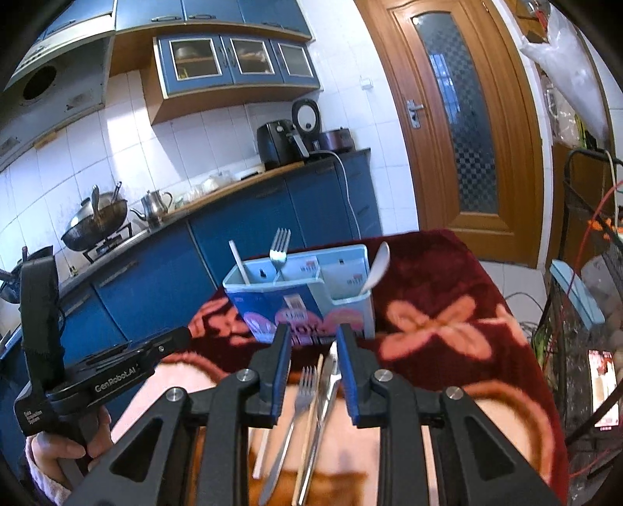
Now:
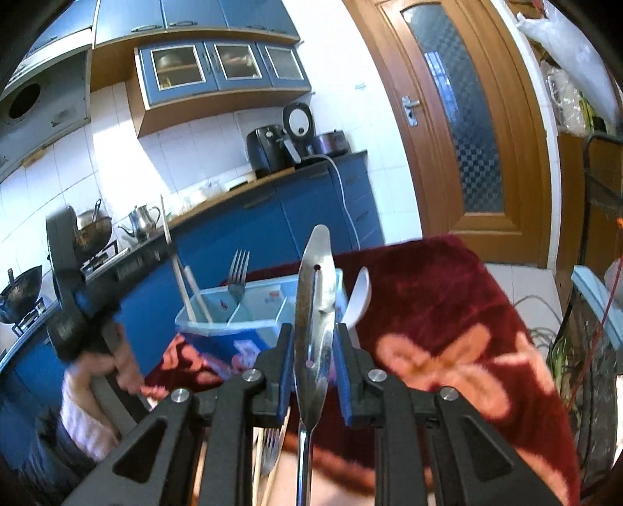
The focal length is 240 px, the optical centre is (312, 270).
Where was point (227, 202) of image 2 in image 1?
[240, 191]
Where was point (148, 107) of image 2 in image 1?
[166, 96]
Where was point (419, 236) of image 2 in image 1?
[417, 229]
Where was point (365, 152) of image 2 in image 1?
[368, 150]
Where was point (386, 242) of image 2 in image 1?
[386, 234]
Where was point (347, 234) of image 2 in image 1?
[349, 225]
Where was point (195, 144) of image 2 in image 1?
[206, 134]
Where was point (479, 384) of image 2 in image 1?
[467, 335]
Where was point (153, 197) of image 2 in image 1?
[165, 183]
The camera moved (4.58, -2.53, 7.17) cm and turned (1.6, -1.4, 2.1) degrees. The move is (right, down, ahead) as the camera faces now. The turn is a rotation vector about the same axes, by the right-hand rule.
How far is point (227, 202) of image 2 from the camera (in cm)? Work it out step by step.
Match in image 1: (240, 191)
Lens distortion: too large to triangulate
Depth: about 77.5 cm
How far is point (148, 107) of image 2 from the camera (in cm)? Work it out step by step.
Match in image 1: (166, 96)
Lens distortion: too large to triangulate
Depth: about 63.9 cm
